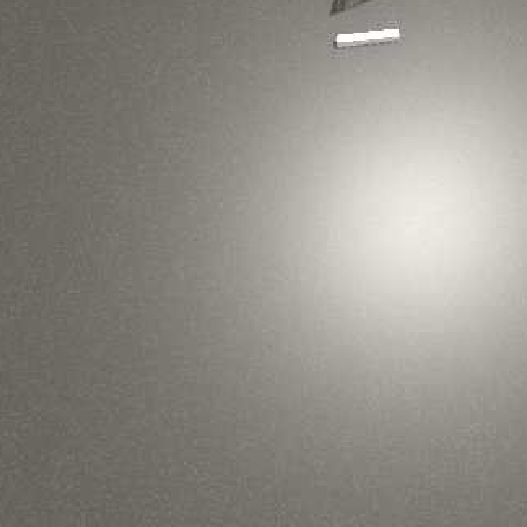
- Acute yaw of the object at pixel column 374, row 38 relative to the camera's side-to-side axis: 7°
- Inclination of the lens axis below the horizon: 76°
